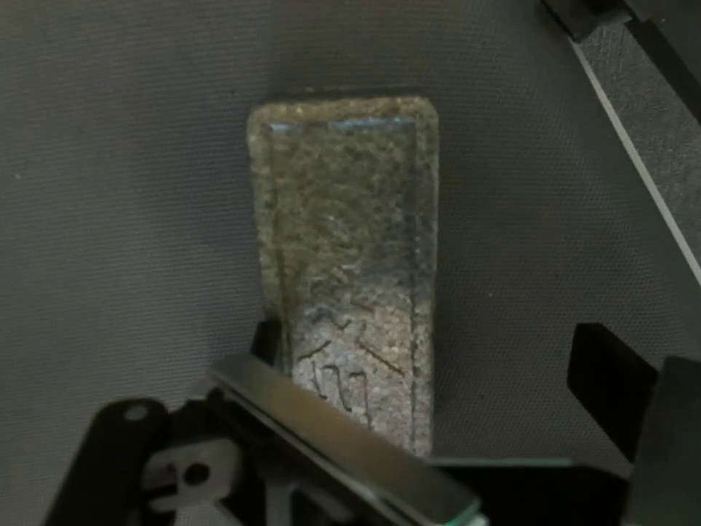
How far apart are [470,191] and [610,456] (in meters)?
0.13

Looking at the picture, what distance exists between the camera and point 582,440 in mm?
224

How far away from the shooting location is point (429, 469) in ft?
0.26

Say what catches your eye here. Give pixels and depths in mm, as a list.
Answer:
- eraser (347,197): 158 mm

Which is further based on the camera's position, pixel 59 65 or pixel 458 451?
pixel 458 451

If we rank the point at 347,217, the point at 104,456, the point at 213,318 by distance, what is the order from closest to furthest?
the point at 104,456 → the point at 347,217 → the point at 213,318

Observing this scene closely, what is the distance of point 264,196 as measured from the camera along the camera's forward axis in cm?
15.4

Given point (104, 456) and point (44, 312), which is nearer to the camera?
point (104, 456)

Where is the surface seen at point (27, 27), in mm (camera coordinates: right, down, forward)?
(-99, -73, 162)

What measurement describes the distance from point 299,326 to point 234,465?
0.204 ft

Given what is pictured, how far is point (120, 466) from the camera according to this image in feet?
0.28

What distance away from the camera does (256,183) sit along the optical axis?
15.4 centimetres

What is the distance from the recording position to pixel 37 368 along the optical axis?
0.649 feet

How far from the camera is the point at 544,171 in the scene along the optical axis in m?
0.19

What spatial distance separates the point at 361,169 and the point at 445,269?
0.06 meters

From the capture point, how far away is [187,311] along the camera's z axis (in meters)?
0.20

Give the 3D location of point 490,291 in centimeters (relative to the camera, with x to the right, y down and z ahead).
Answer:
(5.1, 1.1, 19.9)

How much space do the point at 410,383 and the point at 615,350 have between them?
0.06 meters
